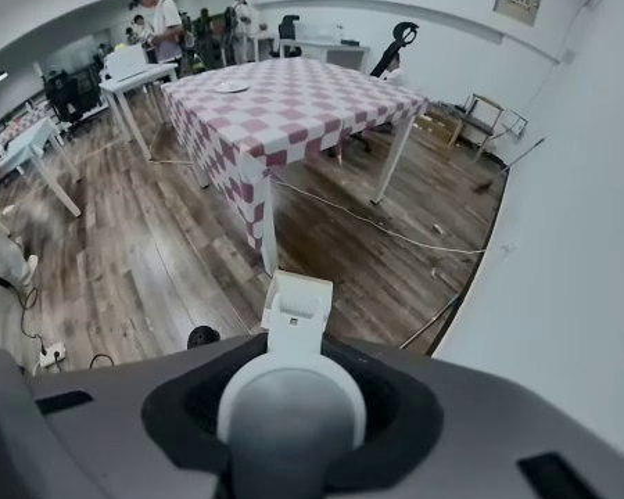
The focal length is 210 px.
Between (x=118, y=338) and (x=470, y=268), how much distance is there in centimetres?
207.2

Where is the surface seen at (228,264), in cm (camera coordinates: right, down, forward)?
(-45.6, 8.3, 109.0)

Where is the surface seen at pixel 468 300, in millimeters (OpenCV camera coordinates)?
(807, 269, 953)

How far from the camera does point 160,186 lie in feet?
4.541

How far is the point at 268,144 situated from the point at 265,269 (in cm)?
74.5

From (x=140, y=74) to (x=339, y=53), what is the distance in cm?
268.9

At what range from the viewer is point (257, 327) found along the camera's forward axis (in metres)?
0.926

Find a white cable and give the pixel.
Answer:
[383, 229]

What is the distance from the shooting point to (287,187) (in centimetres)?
144.9

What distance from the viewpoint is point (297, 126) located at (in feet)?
1.643

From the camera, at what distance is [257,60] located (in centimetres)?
328.8

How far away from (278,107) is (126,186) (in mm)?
1677

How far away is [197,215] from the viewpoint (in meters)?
1.255

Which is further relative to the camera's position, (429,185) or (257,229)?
(429,185)

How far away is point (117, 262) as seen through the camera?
100.3 cm

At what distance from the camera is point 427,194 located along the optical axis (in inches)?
60.93

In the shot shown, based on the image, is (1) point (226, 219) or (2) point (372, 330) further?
(1) point (226, 219)

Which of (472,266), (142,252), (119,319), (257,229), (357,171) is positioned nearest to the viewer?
(257,229)
